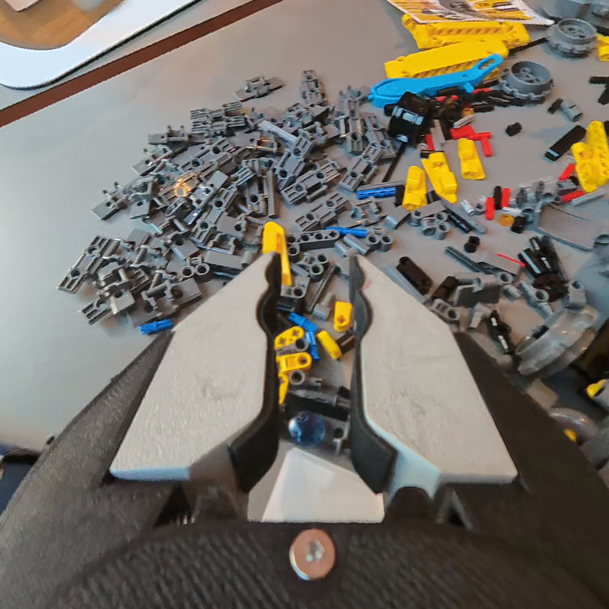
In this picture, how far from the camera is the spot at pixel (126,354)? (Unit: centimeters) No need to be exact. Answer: roughly 20 cm
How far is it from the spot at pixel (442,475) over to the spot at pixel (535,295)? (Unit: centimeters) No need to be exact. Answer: roughly 17 cm
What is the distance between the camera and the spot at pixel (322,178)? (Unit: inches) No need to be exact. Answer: roughly 9 in
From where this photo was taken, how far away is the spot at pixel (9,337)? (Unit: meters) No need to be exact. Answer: roughly 0.20 m
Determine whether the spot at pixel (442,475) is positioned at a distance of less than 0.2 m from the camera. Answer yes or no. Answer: yes
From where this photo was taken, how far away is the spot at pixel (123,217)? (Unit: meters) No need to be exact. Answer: roughly 0.24 m
